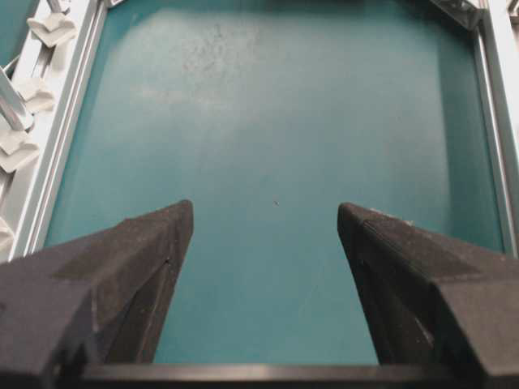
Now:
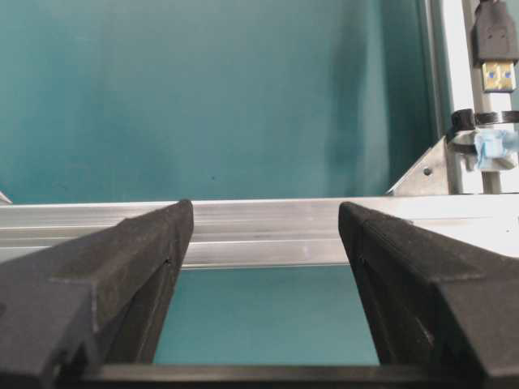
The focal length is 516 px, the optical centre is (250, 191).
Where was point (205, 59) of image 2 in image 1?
[276, 309]
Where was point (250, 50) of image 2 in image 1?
[324, 303]
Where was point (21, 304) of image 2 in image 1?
on the gripper
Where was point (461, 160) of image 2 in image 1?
out of view
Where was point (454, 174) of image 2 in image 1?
out of view
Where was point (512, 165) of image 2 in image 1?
out of view
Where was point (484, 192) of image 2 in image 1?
out of view
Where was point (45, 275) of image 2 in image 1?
on the gripper
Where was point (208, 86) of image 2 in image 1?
[278, 340]
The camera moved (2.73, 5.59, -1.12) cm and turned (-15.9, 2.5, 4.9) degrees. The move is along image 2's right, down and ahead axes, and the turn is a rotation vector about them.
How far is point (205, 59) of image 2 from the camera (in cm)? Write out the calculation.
Same point in image 1: (276, 309)
Lens distortion: small
Corrected for the turn = (276, 309) rotated by (15.9, -2.5, -4.9) degrees = (257, 162)
Parallax in y = 162 - 59 = 103 px
Pixels from centre = 162 - 191 = -29 px
Depth = (focal length · move down - pixels from centre · move ahead) / parallax = (516 · 5.59 - (-29) · (-1.12)) / 103 = (2884.44 - 32.48) / 103 = 2851.96 / 103 = 27.7 cm
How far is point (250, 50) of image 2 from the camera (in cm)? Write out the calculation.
Same point in image 1: (324, 303)
Lens distortion: small
Corrected for the turn = (324, 303) rotated by (15.9, -2.5, -4.9) degrees = (303, 152)
Parallax in y = 152 - 50 = 102 px
Pixels from centre = 152 - 191 = -39 px
Depth = (focal length · move down - pixels from centre · move ahead) / parallax = (516 · 5.59 - (-39) · (-1.12)) / 102 = (2884.44 - 43.68) / 102 = 2840.76 / 102 = 27.9 cm
